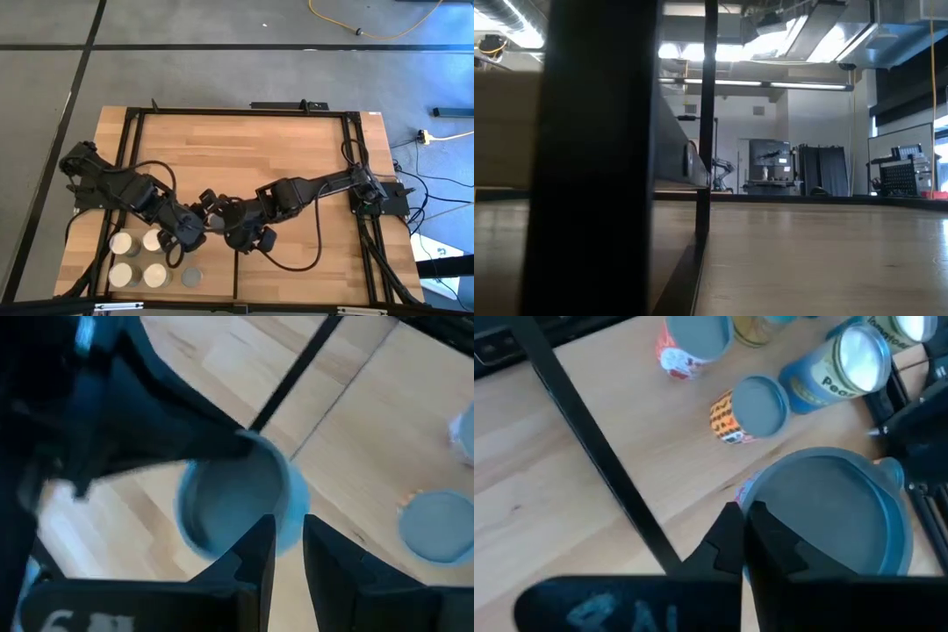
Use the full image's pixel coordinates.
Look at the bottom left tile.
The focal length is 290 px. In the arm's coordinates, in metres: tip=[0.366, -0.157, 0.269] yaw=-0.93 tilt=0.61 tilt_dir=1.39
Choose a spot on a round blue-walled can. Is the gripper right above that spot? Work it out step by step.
Round blue-walled can: pixel (236, 505)
Going straight down, the gripper lands at: (360, 509)
Gap right in the picture: about -0.037 m
Gap up in the picture: about 0.008 m
Picture right, in the arm's axes = (cos(yaw), sin(yaw)) = (cos(-0.93), sin(-0.93)) = (0.598, -0.802)
Picture up, in the arm's axes = (-sin(yaw), cos(yaw)) = (0.802, 0.598)
Move = gap right * picture right + gap up * picture up = -0.037 * (0.598, -0.802) + 0.008 * (0.802, 0.598) = (-0.016, 0.034) m
Goal = tip + move = (0.366, -0.157) + (-0.016, 0.034) = (0.350, -0.123) m
Distance to move = sqrt((-0.016)^2 + 0.034^2) = 0.038 m
Lined up (within 0.02 m)? 0.038 >= 0.02, so no
